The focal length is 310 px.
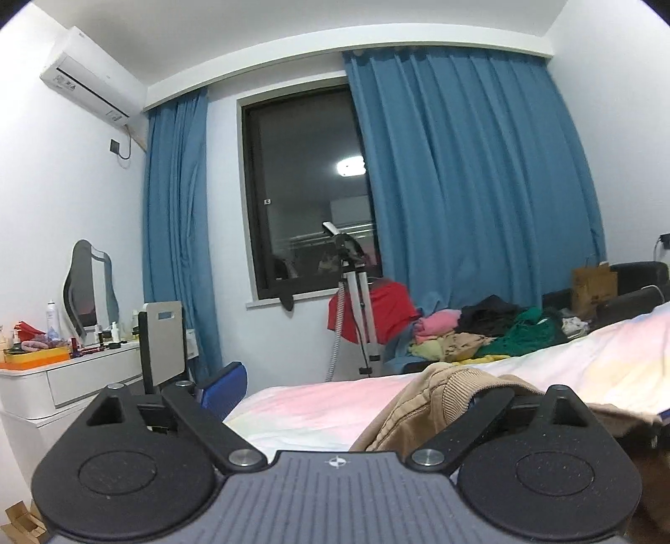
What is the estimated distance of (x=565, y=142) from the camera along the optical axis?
151.2 cm

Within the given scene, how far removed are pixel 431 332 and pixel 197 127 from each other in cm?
194.4

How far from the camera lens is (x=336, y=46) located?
1.543m

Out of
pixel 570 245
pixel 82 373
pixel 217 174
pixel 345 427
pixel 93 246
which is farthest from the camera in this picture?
pixel 217 174

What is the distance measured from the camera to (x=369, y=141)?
1648mm

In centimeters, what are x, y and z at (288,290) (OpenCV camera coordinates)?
(-28.8, -0.4, 185.5)

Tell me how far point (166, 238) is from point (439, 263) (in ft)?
5.435

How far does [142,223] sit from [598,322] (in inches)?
102.60

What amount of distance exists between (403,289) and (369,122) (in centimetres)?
104.1

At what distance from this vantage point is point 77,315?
111.1 centimetres

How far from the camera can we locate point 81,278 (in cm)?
116.8

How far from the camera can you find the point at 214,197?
1.842 meters

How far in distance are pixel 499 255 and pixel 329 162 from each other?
1197 millimetres

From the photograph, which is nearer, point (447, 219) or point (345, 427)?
point (345, 427)

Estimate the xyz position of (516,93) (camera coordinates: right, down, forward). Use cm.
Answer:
(123.6, -135.7, 154.6)

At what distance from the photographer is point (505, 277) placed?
1600 mm

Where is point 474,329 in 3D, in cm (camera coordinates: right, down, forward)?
(63.3, 17.4, 132.6)

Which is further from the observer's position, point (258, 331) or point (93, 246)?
point (258, 331)

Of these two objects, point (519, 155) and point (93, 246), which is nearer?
point (93, 246)

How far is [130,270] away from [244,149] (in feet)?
3.583

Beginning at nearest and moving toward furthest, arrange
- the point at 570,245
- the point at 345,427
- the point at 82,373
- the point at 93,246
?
the point at 345,427 < the point at 82,373 < the point at 93,246 < the point at 570,245

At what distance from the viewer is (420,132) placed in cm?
161.1

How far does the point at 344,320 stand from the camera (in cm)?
140.0
